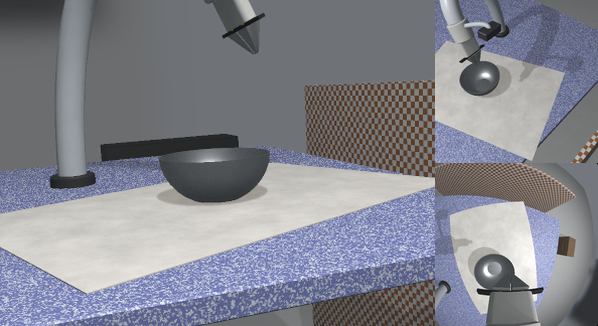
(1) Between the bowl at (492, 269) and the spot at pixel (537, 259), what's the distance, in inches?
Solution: 10.3 inches
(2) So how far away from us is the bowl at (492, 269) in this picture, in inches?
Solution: 13.9 inches
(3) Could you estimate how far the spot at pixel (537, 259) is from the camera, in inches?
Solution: 17.1 inches
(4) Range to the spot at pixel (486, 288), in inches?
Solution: 11.2 inches
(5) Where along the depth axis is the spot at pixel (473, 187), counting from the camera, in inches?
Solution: 15.0 inches
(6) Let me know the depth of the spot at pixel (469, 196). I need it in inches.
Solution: 12.0 inches
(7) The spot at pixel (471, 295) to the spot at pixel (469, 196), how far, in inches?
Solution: 23.0 inches
